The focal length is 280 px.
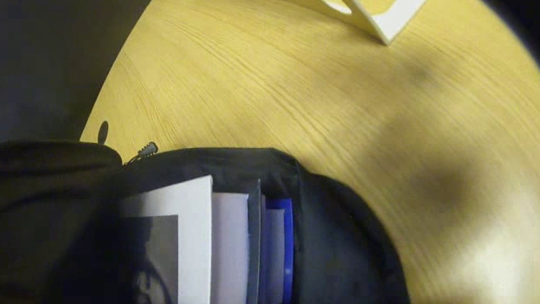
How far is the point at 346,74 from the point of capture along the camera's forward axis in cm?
19.1

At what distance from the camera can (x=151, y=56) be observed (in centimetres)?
38.2

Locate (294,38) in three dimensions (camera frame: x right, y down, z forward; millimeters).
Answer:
(31, -111, 224)

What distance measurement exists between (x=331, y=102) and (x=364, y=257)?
4.58 inches

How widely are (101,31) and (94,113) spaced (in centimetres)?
22.2

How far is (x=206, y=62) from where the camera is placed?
0.291 metres

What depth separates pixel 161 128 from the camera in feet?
1.064

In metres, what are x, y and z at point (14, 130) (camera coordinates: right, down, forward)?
(-0.540, -0.095, 0.422)

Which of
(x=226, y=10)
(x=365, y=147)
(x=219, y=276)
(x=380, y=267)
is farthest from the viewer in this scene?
(x=226, y=10)

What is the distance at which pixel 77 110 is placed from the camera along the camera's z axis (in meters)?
0.523

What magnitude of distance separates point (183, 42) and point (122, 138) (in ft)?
0.654

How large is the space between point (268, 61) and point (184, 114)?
12.2 centimetres

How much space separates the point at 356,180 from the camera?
17.4cm

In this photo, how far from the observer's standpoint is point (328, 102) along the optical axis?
19.7 cm

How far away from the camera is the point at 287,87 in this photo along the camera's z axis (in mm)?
221

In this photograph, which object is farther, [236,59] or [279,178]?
[236,59]

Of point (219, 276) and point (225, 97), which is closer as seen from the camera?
point (219, 276)

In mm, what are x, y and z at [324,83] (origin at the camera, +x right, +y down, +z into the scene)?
(44, -58, 201)

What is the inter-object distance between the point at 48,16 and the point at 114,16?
13.0cm

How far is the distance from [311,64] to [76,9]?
438 mm

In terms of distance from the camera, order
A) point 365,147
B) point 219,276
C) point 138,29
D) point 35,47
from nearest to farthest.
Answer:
point 219,276 → point 365,147 → point 35,47 → point 138,29

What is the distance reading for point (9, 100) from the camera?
37.4cm

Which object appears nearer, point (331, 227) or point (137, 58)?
point (331, 227)
